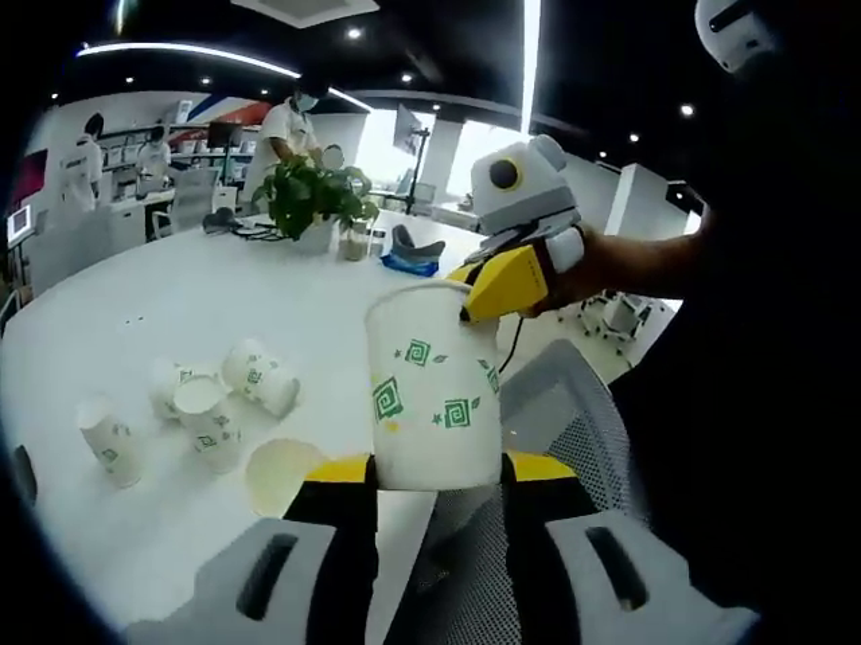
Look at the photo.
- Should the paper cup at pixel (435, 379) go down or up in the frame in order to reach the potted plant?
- Up
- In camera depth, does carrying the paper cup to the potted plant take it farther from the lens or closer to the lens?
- Farther
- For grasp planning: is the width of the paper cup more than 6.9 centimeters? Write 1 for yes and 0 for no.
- 0
